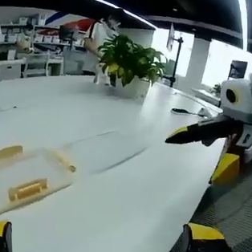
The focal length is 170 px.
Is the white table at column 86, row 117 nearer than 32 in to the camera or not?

yep

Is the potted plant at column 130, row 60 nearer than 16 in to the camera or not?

nope

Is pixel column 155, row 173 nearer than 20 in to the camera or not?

yep

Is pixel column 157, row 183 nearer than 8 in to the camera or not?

nope

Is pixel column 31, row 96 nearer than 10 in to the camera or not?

nope

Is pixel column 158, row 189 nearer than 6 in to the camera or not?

nope

